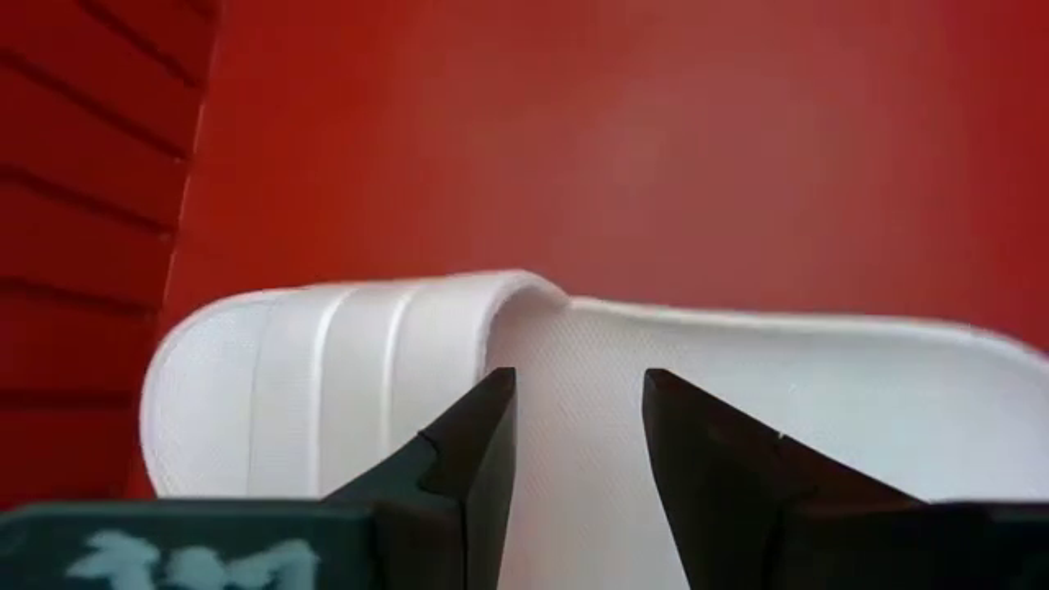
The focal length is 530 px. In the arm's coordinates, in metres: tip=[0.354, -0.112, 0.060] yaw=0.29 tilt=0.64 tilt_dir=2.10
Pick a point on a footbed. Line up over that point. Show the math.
Footbed: at (787, 369)
Spot straight below the gripper: (593, 402)
Offset right in the picture ≈ 0.056 m
Offset up in the picture ≈ 0.008 m
Picture right, in the arm's axes = (cos(yaw), sin(yaw)) = (cos(0.29), sin(0.29)) = (0.958, 0.286)
Picture up, in the arm's axes = (-sin(yaw), cos(yaw)) = (-0.286, 0.958)
Move = offset right × picture right + offset up × picture up = 0.056 × (0.958, 0.286) + 0.008 × (-0.286, 0.958) = (0.051, 0.024) m
Target = tip + move = (0.354, -0.112) + (0.051, 0.024) = (0.405, -0.088) m
Length of the move = √(0.051² + 0.024²) = 0.056 m
Lined up before moving (within 0.02 m)? 0.056 ≥ 0.02, so no
